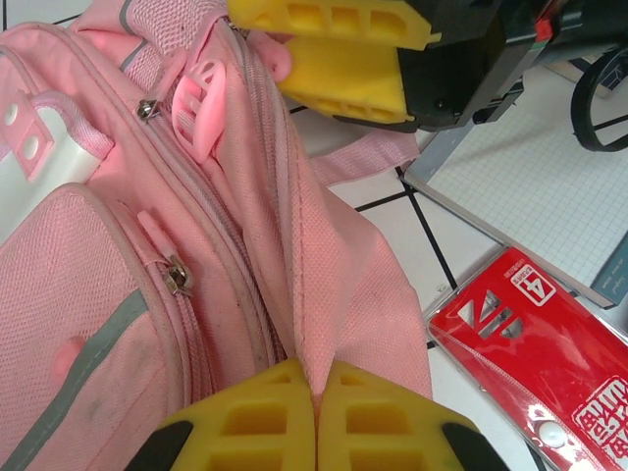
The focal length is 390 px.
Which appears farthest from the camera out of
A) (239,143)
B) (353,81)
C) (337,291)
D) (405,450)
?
(353,81)

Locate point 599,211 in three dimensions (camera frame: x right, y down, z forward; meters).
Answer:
(0.180, -0.017, 0.241)

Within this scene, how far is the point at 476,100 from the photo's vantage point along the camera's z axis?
0.470ft

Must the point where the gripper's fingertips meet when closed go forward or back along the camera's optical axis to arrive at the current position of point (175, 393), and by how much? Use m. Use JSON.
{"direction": "forward", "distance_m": 0.038}

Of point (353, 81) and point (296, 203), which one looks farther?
point (353, 81)

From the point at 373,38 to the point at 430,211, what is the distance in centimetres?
17.4

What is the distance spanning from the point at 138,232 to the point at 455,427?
5.37 inches

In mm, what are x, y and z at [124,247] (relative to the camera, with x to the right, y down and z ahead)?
(-73, 4, 150)

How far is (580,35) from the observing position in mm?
120

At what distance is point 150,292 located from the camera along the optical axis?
0.141m

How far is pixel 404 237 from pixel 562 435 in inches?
5.45

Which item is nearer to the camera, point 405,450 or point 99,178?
point 405,450

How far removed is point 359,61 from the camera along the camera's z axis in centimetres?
16.4

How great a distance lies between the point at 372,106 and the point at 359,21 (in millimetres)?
57

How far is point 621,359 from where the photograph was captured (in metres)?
0.212

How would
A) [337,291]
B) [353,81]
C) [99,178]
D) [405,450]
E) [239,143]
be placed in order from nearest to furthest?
[405,450] → [337,291] → [239,143] → [353,81] → [99,178]

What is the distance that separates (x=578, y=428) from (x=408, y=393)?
189 millimetres

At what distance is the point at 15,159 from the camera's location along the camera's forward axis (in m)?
0.207

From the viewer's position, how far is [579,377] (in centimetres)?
21.0

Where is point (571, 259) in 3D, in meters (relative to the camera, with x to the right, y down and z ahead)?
(0.157, 0.013, 0.232)

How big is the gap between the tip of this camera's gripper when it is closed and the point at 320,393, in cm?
2.1

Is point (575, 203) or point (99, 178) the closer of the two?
point (99, 178)

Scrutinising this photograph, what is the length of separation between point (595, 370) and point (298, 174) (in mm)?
212

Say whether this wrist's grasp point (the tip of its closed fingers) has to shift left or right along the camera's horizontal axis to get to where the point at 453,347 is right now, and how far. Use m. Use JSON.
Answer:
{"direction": "right", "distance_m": 0.082}

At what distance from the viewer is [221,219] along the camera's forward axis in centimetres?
15.2

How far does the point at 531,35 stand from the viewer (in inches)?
4.24

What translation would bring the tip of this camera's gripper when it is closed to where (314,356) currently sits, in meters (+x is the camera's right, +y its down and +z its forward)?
(-0.001, -0.009, -0.013)
